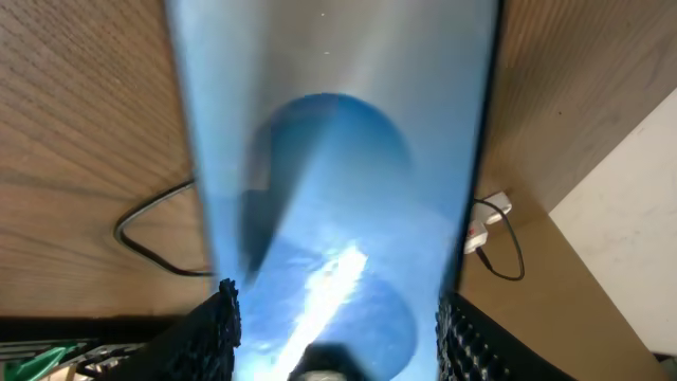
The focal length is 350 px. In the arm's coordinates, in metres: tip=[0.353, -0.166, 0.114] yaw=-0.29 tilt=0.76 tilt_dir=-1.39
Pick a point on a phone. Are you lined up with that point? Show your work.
Phone: pixel (334, 88)
Going straight down, the gripper lands at: (226, 28)
Gap right in the picture ≈ 0.047 m
Gap up in the picture ≈ -0.053 m
Picture right, in the arm's axes = (cos(yaw), sin(yaw)) = (cos(-0.29), sin(-0.29)) = (0.958, -0.286)
Picture up, in the arm's axes = (-sin(yaw), cos(yaw)) = (0.286, 0.958)
Move = gap right · picture right + gap up · picture up = 0.047 · (0.958, -0.286) + (-0.053) · (0.286, 0.958) = (0.030, -0.064) m
New position = tip + move = (0.353, -0.166) + (0.030, -0.064) = (0.383, -0.230) m
Distance to move = √(0.030² + (-0.064)²) = 0.071 m
Lined up (within 0.02 m)? 0.071 ≥ 0.02, so no
